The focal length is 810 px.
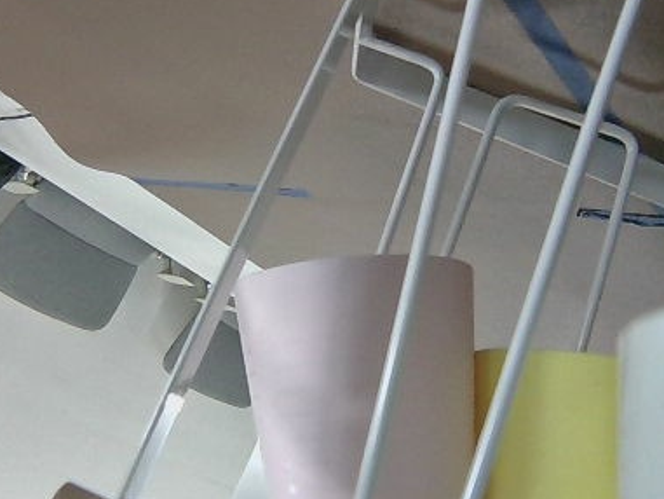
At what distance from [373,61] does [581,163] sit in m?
0.128

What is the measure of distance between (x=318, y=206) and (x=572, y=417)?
0.874ft

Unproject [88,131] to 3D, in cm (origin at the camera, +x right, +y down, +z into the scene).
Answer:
(-15.8, -7.6, 52.1)

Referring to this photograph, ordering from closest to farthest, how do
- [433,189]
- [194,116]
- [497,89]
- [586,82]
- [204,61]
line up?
[433,189] < [586,82] < [497,89] < [204,61] < [194,116]

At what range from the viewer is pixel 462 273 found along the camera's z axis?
23.7 cm

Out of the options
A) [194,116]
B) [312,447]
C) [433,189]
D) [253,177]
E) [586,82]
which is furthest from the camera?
[253,177]

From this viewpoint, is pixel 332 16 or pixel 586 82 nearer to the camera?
pixel 586 82

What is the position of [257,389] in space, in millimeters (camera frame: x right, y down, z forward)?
(-22, 41, 240)

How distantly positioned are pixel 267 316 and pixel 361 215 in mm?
224

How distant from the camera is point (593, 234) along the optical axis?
346 mm

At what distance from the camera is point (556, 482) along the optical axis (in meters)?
0.222

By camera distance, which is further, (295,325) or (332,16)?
(332,16)

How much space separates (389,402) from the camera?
6.69 inches

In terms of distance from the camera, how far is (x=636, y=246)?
33.9 cm

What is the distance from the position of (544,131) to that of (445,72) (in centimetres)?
3.9

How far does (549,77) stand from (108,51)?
222 mm

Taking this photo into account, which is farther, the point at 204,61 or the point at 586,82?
the point at 204,61

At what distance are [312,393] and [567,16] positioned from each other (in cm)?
12.5

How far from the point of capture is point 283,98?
0.352m

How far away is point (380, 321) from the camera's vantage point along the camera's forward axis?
0.220m

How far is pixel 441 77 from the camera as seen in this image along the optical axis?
0.827ft

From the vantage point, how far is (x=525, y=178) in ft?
1.064

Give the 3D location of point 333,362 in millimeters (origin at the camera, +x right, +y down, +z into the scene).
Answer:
(0, 30, 220)
